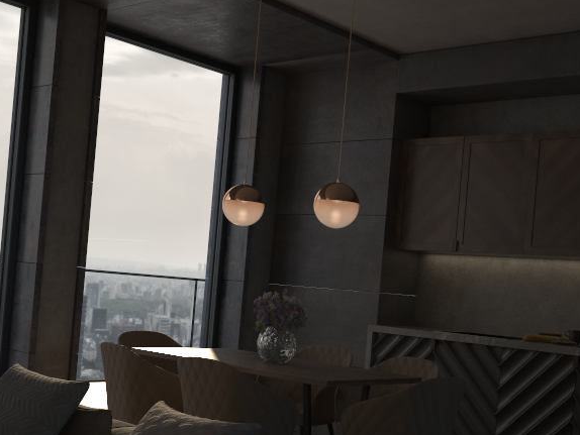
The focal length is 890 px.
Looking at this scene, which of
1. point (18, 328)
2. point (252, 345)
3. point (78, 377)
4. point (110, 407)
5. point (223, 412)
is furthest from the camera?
point (252, 345)

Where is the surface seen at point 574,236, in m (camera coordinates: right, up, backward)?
(1.92, -0.13, -5.96)

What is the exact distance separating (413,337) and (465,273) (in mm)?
767

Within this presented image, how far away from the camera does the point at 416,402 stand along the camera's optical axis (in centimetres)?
391

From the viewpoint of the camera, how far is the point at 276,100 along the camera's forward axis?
7.72 metres

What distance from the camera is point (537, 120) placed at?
21.8 ft

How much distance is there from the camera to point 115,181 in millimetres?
6844

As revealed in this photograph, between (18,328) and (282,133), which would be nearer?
(18,328)

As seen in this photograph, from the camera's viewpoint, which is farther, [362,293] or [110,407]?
[362,293]

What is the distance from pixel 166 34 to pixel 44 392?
13.6ft

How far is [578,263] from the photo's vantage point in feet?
20.6

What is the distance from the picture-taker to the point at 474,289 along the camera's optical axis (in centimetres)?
683

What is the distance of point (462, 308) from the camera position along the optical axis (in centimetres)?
688

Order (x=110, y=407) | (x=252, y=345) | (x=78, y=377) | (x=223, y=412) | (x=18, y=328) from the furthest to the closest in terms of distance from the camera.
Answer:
1. (x=252, y=345)
2. (x=78, y=377)
3. (x=18, y=328)
4. (x=110, y=407)
5. (x=223, y=412)

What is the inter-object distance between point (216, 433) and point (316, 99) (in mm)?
5002

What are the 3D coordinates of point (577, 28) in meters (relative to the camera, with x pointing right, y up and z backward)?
(1.91, 1.25, -5.94)

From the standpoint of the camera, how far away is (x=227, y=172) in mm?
7621

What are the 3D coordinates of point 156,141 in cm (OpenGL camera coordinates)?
(-104, 59, -712)

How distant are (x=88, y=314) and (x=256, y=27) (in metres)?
2.42

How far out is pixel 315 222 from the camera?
738cm

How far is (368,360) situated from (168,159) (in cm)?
225

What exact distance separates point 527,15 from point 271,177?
2707mm

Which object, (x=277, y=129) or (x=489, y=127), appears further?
(x=277, y=129)
